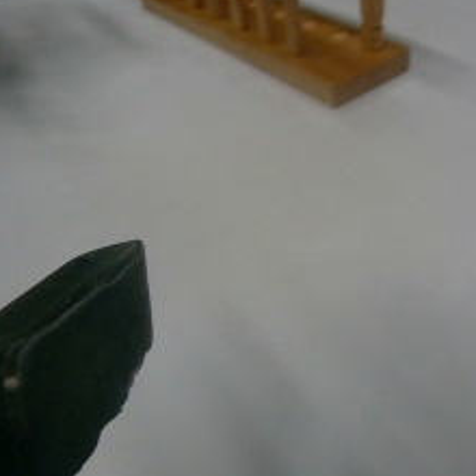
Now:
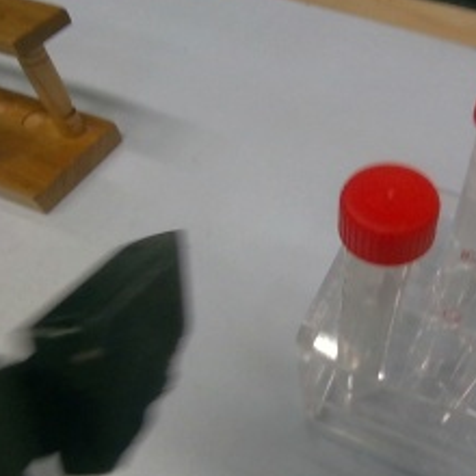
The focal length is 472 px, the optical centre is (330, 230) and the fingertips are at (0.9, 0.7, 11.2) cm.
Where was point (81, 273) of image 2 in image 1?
[359, 159]
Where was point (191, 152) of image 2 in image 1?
out of view
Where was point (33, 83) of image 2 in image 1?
out of view
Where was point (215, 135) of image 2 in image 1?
out of view
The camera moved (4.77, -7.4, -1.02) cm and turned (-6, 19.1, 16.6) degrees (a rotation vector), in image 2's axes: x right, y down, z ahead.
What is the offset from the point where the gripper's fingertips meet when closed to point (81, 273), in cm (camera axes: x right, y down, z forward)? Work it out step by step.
In image 1: (359, 159)
Lens distortion: small
With the camera's turn undone = (359, 159) rotated by (6, -19.1, -16.6) degrees = (168, 121)
Shift in y = 121 − 273 = -152 px
Pixels from centre = 121 − 230 = -109 px
Depth = (focal length × move down − pixels from centre × move ahead) / shift = (472 × (-7.4) − (-109) × (-1.02)) / (-152) = (-3492.8 − 111.18) / (-152) = -3603.98 / (-152) = 23.7 cm
Right of the camera = (x − centre x) × depth / focal length = (81 − 330) × 23.7 / 472 = -12.5 cm
Down from the camera = (y − centre y) × depth / focal length = (273 − 230) × 23.7 / 472 = 2.2 cm
From the fingertips = (right, down, depth) − fingertips = (-12.5, 2.2, 23.7) − (0.9, 0.7, 11.2) = (-13.4, 1.5, 12.5) cm
Would the fingertips close on that exact spot? no
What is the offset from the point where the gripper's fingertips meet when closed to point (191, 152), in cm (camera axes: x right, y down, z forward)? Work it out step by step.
In image 1: out of view, so can't triangulate
Depth ≈ 29.1 cm
Right of the camera = (x − centre x) × depth / focal length = (191 − 330) × 29.1 / 472 = -8.6 cm
Down from the camera = (y − centre y) × depth / focal length = (152 − 230) × 29.1 / 472 = -4.8 cm
From the fingertips = (right, down, depth) − fingertips = (-8.6, -4.8, 29.1) − (0.9, 0.7, 11.2) = (-9.5, -5.5, 17.9) cm
Would the fingertips close on that exact spot? no
